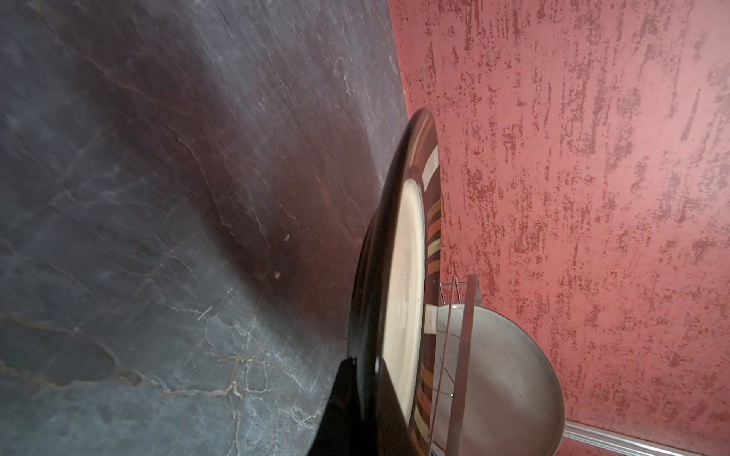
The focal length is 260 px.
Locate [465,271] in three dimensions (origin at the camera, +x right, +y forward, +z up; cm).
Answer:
(25.9, 64.2, -10.4)

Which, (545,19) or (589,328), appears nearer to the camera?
(545,19)

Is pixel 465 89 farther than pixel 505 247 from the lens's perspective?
No

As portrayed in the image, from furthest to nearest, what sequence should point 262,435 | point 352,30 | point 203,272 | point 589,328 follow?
point 589,328, point 352,30, point 262,435, point 203,272

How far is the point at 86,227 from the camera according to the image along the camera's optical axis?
0.360 ft

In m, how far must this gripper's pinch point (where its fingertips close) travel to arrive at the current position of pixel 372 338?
0.031

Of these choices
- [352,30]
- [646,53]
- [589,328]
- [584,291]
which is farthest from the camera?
[589,328]

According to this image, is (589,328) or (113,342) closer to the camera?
(113,342)

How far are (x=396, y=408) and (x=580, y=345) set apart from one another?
0.775 m

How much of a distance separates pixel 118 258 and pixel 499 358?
43.8 cm

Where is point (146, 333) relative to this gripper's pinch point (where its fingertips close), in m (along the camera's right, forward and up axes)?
(-0.106, 0.033, 0.001)

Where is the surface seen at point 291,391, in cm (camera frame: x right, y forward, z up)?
(-5.8, 21.0, -12.7)

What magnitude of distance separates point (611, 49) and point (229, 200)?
0.511 m

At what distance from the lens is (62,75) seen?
0.343 ft

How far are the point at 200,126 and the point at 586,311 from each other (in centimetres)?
74.7

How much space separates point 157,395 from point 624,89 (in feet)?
1.947

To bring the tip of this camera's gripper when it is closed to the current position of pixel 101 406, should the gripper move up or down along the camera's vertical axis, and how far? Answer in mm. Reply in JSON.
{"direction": "down", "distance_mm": 23}

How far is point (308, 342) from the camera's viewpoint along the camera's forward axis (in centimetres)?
22.9

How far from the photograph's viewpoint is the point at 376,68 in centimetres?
36.4

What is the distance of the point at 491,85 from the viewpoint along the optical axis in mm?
428

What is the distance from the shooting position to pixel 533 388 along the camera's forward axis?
33.8cm

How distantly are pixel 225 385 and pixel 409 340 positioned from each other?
13.4cm

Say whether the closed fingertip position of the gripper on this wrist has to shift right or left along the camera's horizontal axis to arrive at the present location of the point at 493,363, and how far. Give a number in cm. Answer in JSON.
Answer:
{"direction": "right", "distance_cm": 19.2}

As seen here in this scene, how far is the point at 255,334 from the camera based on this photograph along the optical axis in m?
0.182

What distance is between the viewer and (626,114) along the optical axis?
376mm

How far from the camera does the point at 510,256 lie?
56.7 cm

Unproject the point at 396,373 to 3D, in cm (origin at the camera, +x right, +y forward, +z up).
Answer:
(2.4, 17.6, -9.4)
